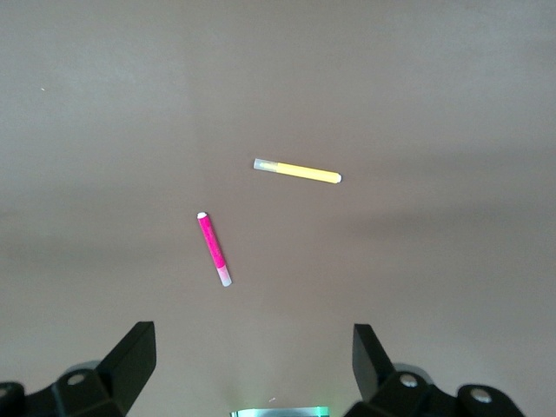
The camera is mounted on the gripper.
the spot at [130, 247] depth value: 22.0 inches
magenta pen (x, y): [215, 248]
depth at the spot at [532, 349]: 23.4 inches
